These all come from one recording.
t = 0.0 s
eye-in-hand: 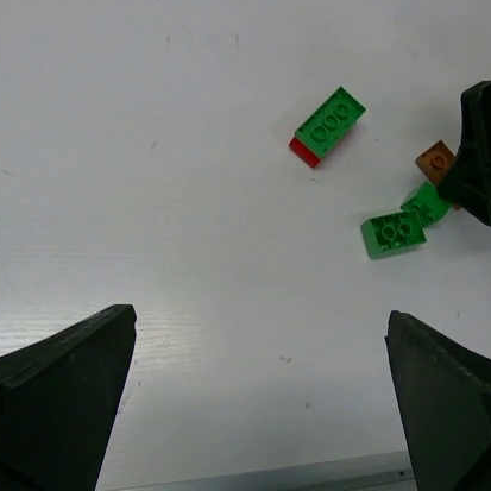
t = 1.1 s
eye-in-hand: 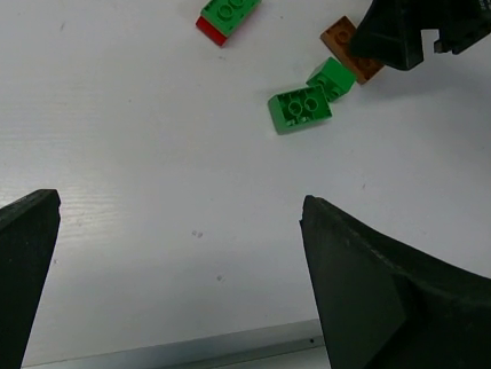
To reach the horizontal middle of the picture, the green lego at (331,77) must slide left.
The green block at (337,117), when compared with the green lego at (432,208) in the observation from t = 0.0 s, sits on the left.
